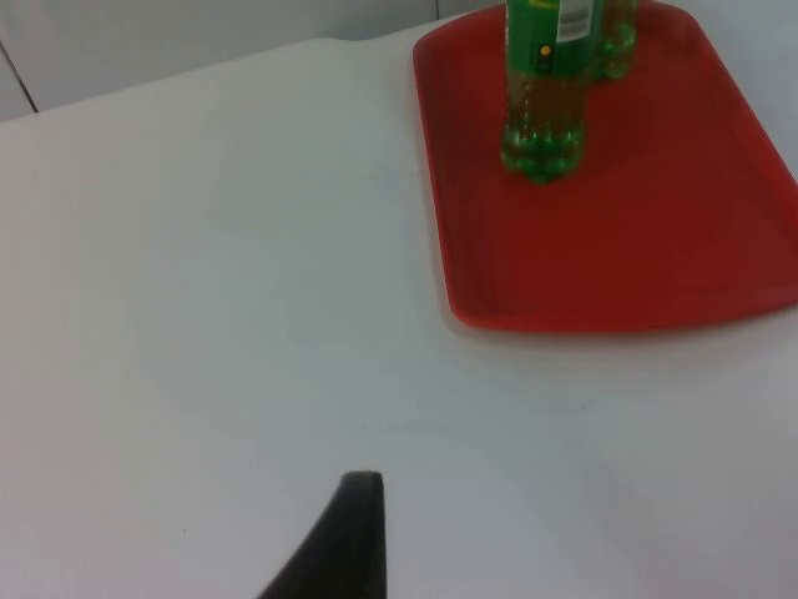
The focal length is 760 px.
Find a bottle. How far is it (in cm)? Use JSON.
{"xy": [552, 34], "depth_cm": 48.4}
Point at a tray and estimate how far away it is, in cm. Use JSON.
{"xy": [671, 230], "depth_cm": 54.2}
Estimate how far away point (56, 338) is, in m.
0.517
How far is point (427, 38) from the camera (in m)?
0.688
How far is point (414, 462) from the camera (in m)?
0.440
